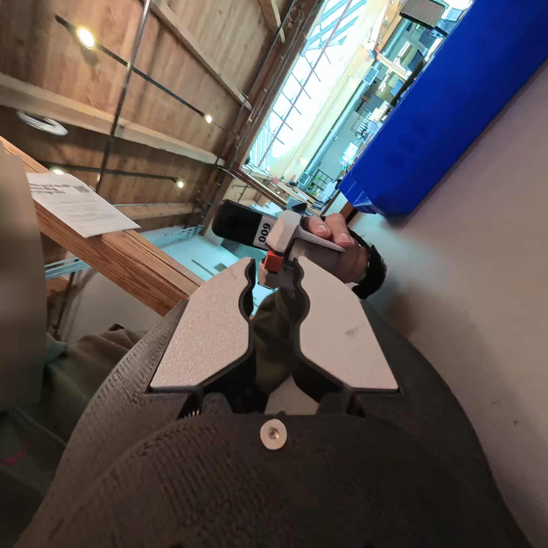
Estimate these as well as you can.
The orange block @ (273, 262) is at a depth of 5.7 inches.
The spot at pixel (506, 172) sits 7.6 inches from the camera.
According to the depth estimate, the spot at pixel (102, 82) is 96.4 inches from the camera.
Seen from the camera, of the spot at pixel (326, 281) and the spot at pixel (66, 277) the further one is the spot at pixel (66, 277).
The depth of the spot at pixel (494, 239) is 6.2 inches.
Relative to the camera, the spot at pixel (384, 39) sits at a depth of 187.5 inches.
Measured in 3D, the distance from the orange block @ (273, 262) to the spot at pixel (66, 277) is 181.4 inches.
